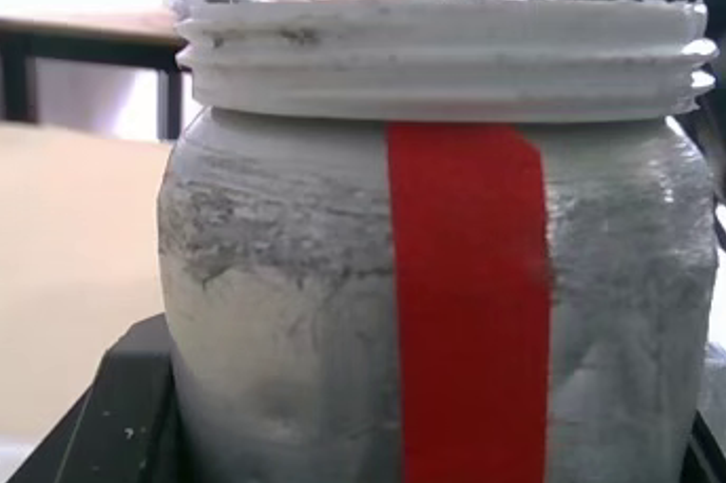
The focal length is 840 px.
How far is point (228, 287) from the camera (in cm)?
6.2
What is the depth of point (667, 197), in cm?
6.2
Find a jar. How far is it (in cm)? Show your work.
Position in the image: (298, 403)
Endpoints: (178, 389), (701, 389)
Size in the image = 701 − 178 = 523 px
True size ≈ 4.2 cm
Distance = focal length × true size ÷ size in the image = 840 × 4.2 ÷ 523 = 6.7 cm
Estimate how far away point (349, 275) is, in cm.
5.8
